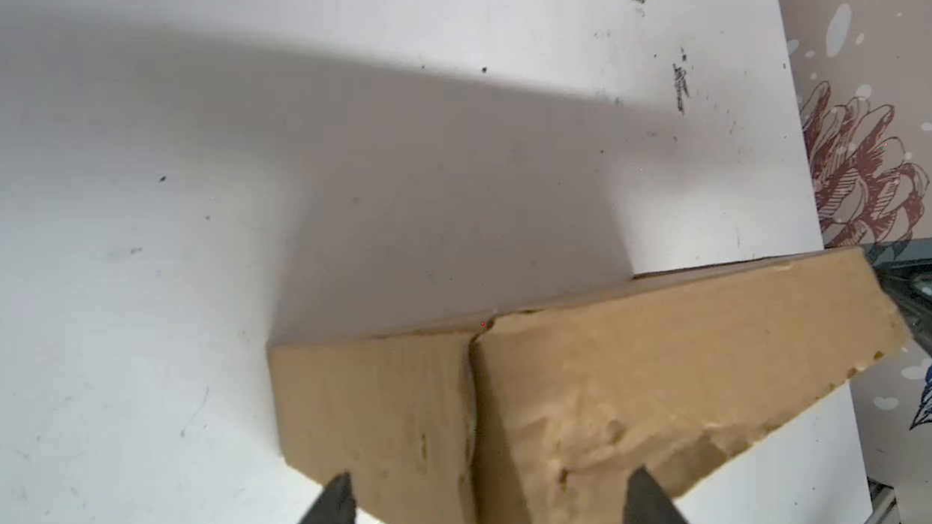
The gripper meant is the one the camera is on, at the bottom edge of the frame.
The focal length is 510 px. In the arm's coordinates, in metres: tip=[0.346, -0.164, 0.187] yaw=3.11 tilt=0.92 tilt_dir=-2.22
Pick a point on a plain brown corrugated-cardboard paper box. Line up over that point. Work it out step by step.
Plain brown corrugated-cardboard paper box: pixel (494, 420)
Where the gripper would land: (245, 402)
Gap right in the image ≈ 0.015 m
Gap up in the image ≈ 0.010 m, after correcting for the viewing angle (in raw pixels, the point is below the landing spot)
Image right, in the arm's axes = (cos(yaw), sin(yaw)) = (cos(3.11), sin(3.11)) = (-1.000, 0.032)
Image up, in the arm's axes = (-sin(yaw), cos(yaw)) = (-0.032, -1.000)
Move = gap right · image right + gap up · image up = 0.015 · (-1.000, 0.032) + 0.010 · (-0.032, -1.000) = (-0.015, -0.010) m
Target = tip + move = (0.346, -0.164) + (-0.015, -0.010) = (0.331, -0.174) m
Distance to move = √((-0.015)² + (-0.010)²) = 0.018 m
Lined up to begin with (within 0.02 m)? 0.018 < 0.02, so yes
